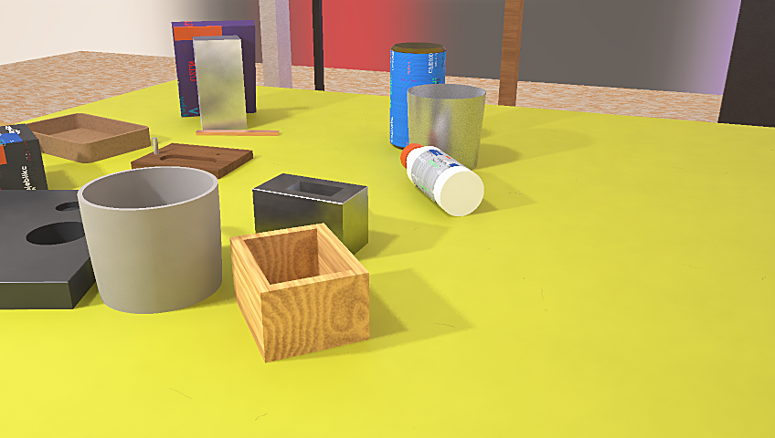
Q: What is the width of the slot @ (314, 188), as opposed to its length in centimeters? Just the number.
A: 2.2
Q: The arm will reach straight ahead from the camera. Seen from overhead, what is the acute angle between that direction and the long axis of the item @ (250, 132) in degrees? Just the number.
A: 89
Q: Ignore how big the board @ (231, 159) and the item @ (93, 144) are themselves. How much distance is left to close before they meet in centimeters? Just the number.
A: 3.8
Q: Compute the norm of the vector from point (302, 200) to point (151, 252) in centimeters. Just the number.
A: 12.8
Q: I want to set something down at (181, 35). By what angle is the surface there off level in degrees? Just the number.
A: 68
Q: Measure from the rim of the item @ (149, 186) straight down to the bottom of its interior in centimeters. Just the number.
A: 7.2
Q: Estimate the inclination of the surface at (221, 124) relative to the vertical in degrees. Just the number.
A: 0
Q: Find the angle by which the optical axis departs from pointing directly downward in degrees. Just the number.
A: 68
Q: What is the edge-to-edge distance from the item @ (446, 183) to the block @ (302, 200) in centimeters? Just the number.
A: 8.4
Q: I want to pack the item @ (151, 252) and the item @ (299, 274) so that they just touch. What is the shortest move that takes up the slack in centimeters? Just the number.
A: 1.6
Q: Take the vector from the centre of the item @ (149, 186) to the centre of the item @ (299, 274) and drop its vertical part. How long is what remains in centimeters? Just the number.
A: 11.4
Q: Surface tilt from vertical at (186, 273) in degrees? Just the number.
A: 3
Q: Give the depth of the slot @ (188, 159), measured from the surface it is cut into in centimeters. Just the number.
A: 0.4
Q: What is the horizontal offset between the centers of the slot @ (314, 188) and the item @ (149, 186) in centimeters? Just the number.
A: 12.7
